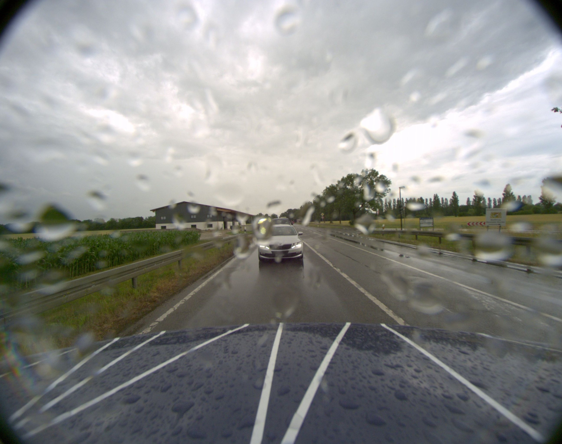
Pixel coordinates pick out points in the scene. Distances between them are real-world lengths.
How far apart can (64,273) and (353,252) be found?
1415 centimetres

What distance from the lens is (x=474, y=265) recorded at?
348 inches

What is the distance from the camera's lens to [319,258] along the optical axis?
28.4 ft

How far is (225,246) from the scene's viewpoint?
42.9ft

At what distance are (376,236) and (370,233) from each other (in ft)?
13.9

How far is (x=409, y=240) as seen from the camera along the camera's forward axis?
1236 centimetres

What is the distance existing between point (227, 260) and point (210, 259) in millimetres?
690

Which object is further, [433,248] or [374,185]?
[374,185]

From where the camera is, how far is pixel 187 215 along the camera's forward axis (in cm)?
7031

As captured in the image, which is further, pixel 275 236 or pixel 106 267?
pixel 106 267

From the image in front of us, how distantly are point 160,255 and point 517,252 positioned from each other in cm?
2097

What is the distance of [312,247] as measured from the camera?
1197 cm

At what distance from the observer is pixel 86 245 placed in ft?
36.9

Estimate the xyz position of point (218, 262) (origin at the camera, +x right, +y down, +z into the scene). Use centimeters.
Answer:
(-263, 157, 814)

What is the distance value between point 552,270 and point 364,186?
47.4 metres

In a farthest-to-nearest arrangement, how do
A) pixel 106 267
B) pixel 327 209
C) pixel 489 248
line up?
1. pixel 327 209
2. pixel 106 267
3. pixel 489 248

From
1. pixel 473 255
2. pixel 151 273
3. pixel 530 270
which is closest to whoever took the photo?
pixel 151 273

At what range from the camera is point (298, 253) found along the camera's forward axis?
7.55 metres

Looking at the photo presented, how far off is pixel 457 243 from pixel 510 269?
20.5 ft

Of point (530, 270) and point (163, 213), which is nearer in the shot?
point (530, 270)

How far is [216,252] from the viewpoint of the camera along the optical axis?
33.4 feet

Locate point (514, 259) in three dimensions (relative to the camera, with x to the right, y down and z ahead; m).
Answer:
(8.36, 1.28, 7.11)

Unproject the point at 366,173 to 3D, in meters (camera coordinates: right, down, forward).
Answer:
(18.98, -11.38, 44.13)
